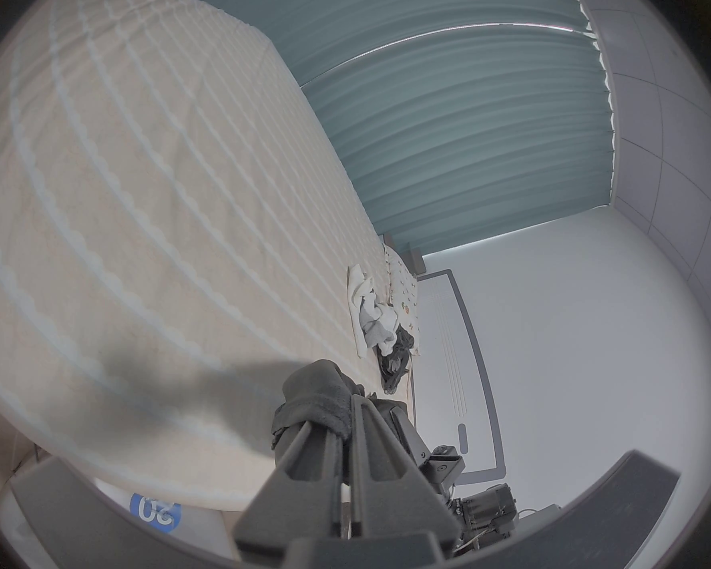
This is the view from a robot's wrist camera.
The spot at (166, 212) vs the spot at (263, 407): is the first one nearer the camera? yes
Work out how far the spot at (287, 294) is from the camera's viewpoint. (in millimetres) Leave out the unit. 385
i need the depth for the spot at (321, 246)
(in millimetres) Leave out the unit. 583
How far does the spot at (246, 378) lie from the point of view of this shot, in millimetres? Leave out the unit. 245
